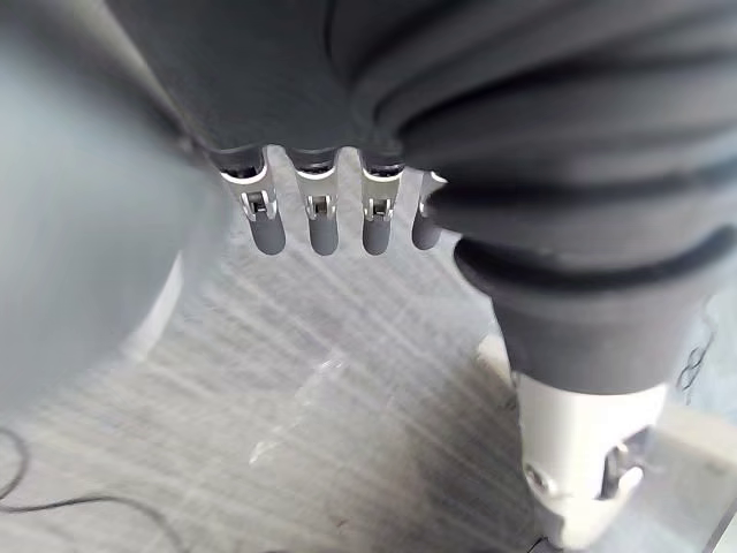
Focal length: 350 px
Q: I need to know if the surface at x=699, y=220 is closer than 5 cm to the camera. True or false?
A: False
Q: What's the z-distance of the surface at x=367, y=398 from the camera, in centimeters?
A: 75.8 cm
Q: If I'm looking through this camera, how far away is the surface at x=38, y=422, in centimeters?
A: 51.2 cm
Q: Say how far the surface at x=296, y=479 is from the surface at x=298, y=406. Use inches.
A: 6.5 in
